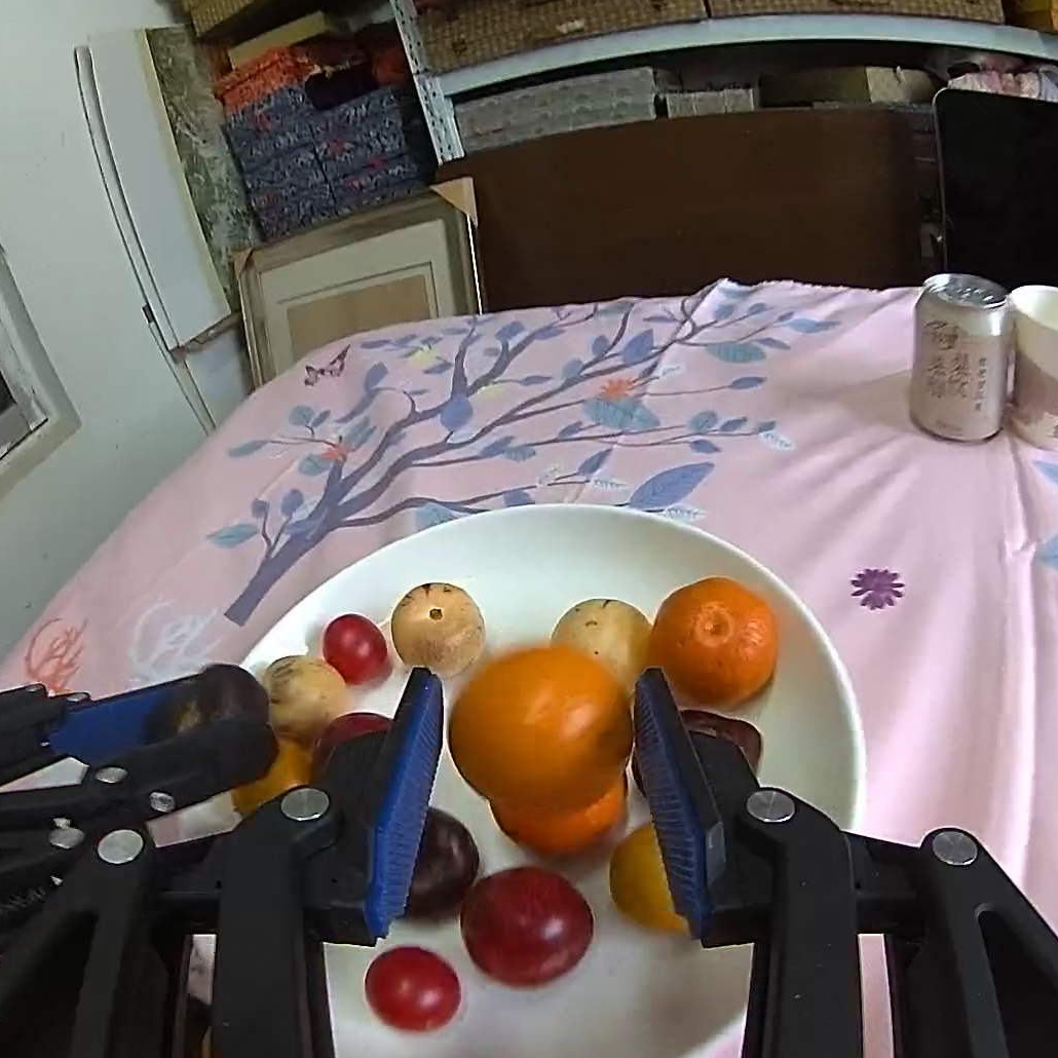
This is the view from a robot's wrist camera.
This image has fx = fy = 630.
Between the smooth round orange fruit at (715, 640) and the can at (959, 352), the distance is 239 millimetres.
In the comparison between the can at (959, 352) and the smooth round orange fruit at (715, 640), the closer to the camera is the smooth round orange fruit.
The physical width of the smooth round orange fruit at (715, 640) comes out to 46 millimetres.
